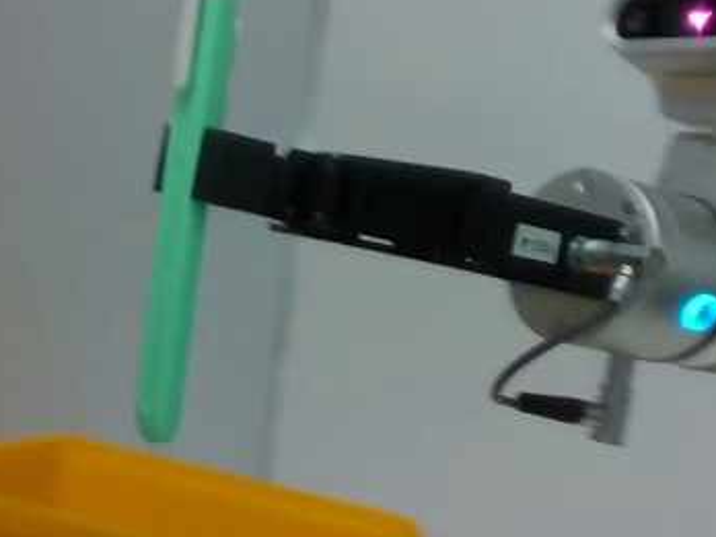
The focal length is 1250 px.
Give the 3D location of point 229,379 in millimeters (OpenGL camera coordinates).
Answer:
(-91, -79, -880)

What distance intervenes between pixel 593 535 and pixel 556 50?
33.3 cm

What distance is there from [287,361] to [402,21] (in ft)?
0.868

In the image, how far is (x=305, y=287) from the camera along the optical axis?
940mm

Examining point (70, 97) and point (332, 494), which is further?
point (332, 494)

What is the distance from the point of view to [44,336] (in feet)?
2.218

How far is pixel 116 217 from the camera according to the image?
725mm

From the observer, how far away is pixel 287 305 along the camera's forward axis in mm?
943

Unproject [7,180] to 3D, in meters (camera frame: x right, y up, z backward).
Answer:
(-0.180, 0.046, -0.633)

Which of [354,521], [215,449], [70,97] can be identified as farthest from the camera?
[215,449]

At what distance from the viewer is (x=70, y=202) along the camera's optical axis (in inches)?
26.94

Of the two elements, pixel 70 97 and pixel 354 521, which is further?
pixel 70 97

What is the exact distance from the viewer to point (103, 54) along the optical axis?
697mm

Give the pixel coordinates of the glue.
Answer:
[180, 217]

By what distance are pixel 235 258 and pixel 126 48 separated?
7.79 inches

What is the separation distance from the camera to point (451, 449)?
2.958ft

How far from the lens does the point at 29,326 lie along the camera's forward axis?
2.177 ft

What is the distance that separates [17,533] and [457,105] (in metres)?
0.552
